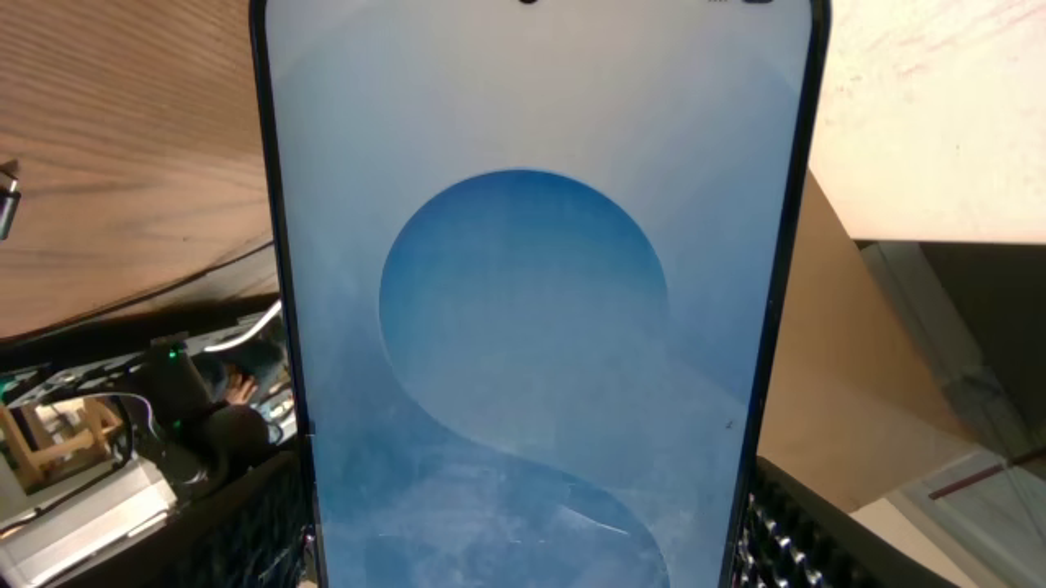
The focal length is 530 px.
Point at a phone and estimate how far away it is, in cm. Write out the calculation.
Pixel: (535, 152)
Endpoints: (283, 294), (782, 294)
Span in the image = 782 - 283 = 499 px
Real span ≈ 7.6 cm
Depth = focal length * real span / span in the image = 530 * 7.6 / 499 = 8.1 cm
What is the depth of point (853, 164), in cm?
74.5
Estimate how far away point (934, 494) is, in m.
2.013
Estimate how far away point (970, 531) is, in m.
1.847
